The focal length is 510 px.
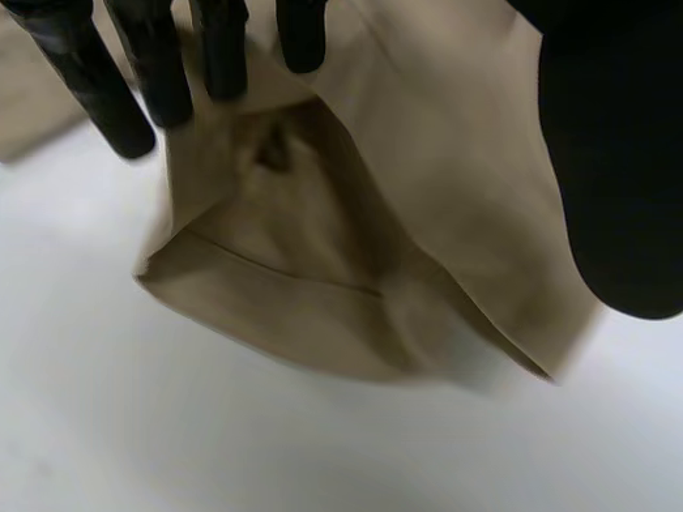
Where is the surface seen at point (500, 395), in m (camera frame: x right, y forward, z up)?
(0.070, 0.226, -0.061)

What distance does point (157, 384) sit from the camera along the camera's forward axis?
9.42 inches

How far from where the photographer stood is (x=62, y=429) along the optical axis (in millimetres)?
239

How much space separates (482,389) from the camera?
0.751 feet

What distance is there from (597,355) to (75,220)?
27.7 cm

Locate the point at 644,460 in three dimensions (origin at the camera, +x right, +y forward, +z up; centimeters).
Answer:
(12.4, 21.2, -8.4)

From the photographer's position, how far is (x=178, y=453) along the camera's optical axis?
228 mm

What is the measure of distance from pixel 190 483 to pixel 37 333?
0.117m

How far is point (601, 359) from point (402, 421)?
9.1 cm

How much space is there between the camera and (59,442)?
9.34 inches

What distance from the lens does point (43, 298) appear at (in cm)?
26.8

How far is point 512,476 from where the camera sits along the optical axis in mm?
215

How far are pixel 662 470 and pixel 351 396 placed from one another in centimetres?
13.0

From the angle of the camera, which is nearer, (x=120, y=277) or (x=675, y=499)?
(x=675, y=499)

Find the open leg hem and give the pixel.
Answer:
(293, 281)

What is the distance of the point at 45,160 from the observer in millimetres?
303
